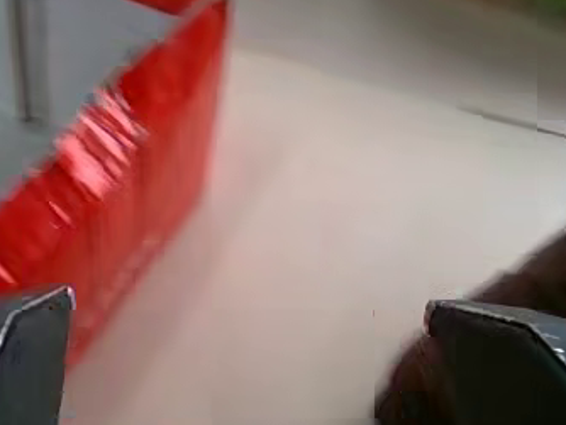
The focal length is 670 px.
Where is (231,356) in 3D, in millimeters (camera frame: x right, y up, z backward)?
(-16, -43, -198)

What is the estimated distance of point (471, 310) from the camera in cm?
9.5

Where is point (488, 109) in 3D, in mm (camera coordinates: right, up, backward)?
(89, 44, -312)

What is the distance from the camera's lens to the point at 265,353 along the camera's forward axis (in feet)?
0.661

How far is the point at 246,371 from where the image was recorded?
19.6 centimetres

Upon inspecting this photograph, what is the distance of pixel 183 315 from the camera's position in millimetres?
206

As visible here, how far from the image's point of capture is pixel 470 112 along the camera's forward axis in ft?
1.008

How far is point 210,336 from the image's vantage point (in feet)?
0.664

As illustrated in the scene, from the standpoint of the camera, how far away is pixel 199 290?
214 millimetres

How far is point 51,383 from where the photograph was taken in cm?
8.7

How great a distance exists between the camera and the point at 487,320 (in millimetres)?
91
